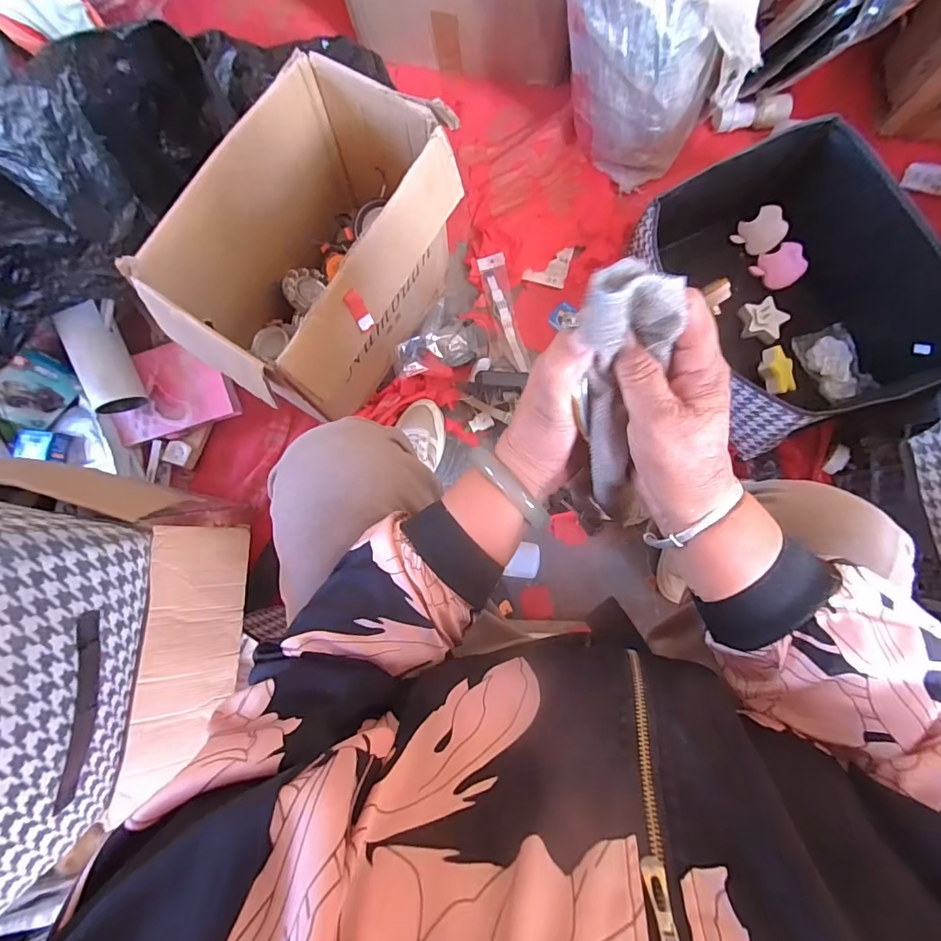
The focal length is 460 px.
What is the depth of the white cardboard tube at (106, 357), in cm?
71.6
